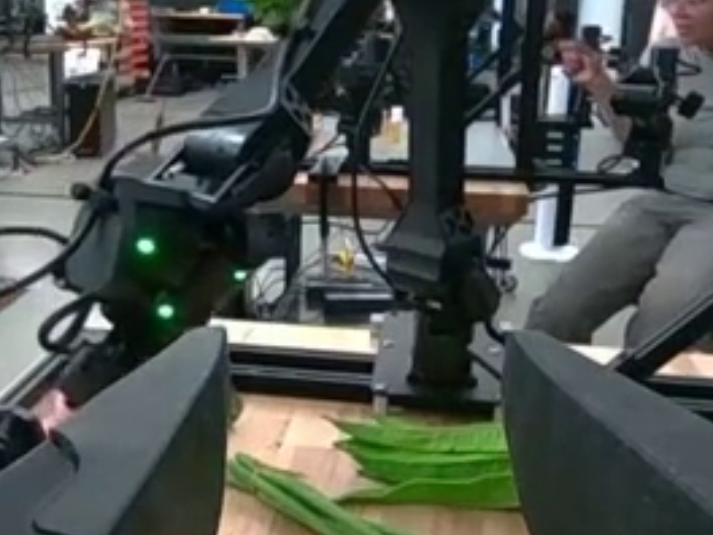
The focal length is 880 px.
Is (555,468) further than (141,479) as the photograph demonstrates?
Yes

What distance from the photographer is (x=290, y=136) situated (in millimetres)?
598

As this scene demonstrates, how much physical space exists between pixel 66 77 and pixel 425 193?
5253 millimetres

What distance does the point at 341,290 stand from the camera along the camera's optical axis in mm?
2617

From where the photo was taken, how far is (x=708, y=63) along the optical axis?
189.1 cm

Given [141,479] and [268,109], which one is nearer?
[141,479]

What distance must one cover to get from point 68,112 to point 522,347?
19.168 feet

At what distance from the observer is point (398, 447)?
2.263ft

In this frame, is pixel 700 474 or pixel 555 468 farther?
pixel 555 468

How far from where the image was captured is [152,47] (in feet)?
17.508

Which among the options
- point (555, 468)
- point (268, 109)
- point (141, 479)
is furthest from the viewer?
point (268, 109)

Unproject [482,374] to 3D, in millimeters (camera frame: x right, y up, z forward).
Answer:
(113, -97, 820)

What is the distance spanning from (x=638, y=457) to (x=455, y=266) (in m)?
0.683

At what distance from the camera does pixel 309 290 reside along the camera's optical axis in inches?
104.65

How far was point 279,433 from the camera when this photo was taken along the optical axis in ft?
2.459

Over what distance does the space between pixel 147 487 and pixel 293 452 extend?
66.7 cm

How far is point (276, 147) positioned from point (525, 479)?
0.509 m

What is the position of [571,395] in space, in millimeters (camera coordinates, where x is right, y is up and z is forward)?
(21, -12, 87)

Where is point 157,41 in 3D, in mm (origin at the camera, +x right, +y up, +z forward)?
(-1237, 1400, 5292)

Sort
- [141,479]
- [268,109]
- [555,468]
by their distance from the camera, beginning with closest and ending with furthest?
[141,479]
[555,468]
[268,109]

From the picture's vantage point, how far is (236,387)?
2.714 ft

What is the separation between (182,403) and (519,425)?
1.56 inches

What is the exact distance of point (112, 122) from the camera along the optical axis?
18.269 ft
